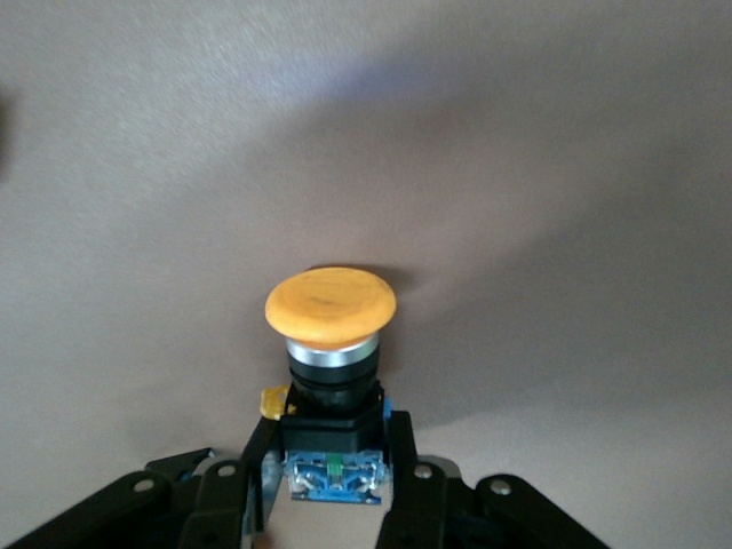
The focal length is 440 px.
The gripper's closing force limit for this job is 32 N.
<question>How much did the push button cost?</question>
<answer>The photo can't show what the button cost.</answer>
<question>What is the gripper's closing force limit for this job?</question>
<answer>32 N</answer>
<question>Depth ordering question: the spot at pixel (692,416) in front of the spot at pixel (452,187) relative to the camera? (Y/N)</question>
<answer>N.</answer>
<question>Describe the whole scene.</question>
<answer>A push button with a rounded yellow-orange cap, a silver ring and a black body sits between two black gripper fingers. A clear blue part shows at its base. Behind it is a plain greyish surface with soft shadows.</answer>
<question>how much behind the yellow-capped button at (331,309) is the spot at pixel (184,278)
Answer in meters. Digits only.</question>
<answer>0.029</answer>
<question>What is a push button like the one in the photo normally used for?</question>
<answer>Pressing to operate or stop equipment</answer>
